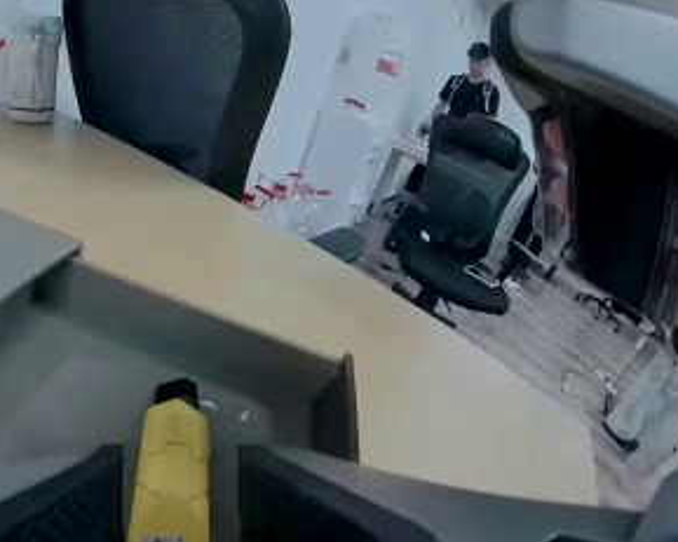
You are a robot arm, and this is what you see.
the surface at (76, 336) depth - 141 millimeters
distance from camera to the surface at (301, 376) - 170 millimeters
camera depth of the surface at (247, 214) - 378 millimeters
